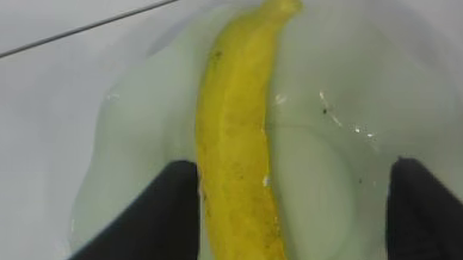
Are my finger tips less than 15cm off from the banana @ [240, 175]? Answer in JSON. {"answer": false}
